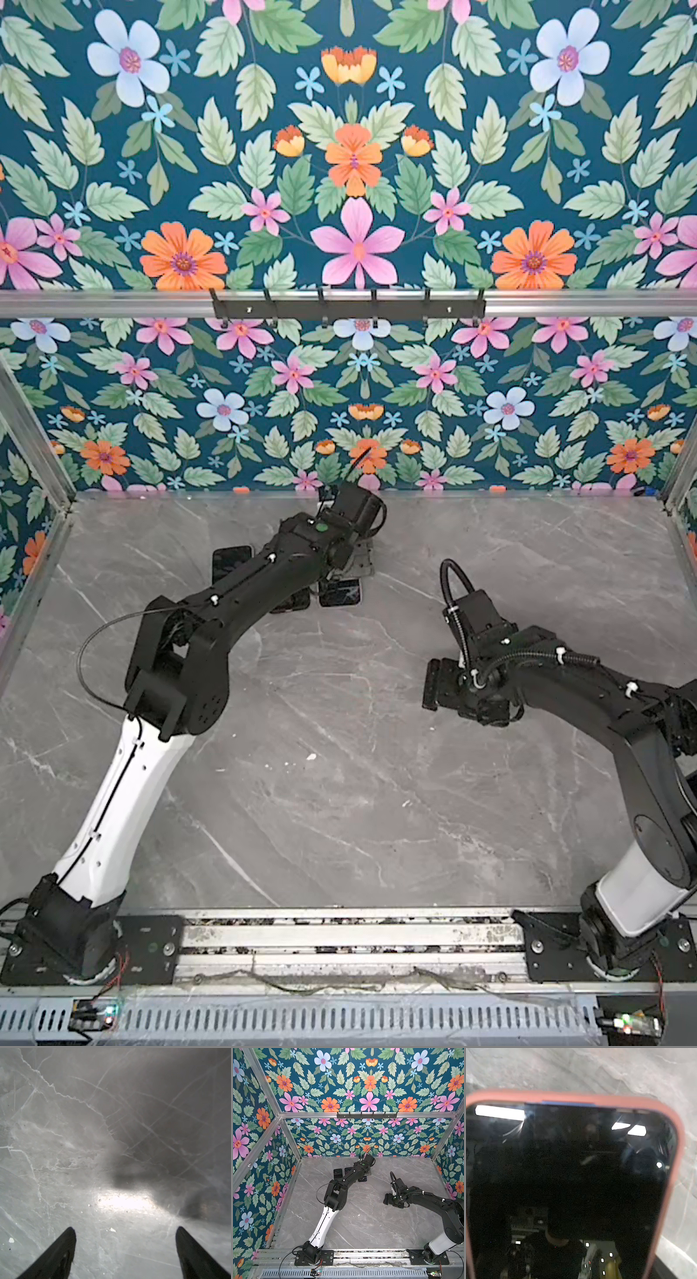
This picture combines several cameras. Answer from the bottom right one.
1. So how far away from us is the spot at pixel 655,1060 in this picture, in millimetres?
The range from the camera to the spot at pixel 655,1060 is 152 millimetres.
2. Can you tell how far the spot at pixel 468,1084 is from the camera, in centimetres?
Along the camera's viewing axis, the spot at pixel 468,1084 is 13.4 centimetres out.
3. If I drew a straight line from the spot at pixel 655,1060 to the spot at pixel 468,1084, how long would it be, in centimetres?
The actual distance between the spot at pixel 655,1060 and the spot at pixel 468,1084 is close to 13.7 centimetres.
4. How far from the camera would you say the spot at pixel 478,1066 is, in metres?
The depth of the spot at pixel 478,1066 is 0.135 metres.
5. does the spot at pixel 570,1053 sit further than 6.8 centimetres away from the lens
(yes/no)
yes
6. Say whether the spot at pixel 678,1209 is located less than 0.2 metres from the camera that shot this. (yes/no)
yes
